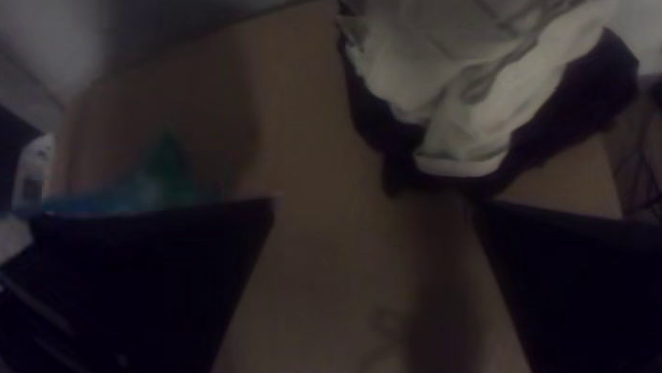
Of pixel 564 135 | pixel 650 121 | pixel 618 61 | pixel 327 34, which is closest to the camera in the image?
pixel 618 61

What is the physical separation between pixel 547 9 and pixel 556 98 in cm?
8.2

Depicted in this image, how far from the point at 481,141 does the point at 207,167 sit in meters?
0.390

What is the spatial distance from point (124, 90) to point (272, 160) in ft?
1.568

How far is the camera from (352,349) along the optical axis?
0.348m

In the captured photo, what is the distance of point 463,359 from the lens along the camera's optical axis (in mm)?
306

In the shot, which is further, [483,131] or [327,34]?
[327,34]

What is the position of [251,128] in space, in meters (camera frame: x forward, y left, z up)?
(0.472, 0.119, 0.083)

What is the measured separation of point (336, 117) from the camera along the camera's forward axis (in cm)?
43.2

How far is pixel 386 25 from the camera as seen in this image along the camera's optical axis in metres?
0.256

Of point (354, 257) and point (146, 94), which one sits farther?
point (146, 94)

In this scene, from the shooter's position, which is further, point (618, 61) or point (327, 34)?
point (327, 34)

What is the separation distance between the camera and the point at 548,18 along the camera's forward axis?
0.198 meters

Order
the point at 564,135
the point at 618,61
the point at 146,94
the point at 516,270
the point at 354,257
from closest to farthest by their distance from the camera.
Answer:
1. the point at 516,270
2. the point at 618,61
3. the point at 564,135
4. the point at 354,257
5. the point at 146,94

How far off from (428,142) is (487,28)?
117mm

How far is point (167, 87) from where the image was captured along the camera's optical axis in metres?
0.571

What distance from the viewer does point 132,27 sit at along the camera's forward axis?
2.217ft

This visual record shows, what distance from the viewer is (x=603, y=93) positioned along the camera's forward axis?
8.71 inches

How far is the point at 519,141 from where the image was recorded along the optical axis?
25.8cm

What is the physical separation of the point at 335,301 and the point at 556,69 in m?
0.335

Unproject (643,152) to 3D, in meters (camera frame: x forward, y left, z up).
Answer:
(0.941, -1.365, 0.069)

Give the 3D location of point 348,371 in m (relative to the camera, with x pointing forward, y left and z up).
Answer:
(0.342, -0.012, -0.221)

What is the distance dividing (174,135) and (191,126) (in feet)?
0.129
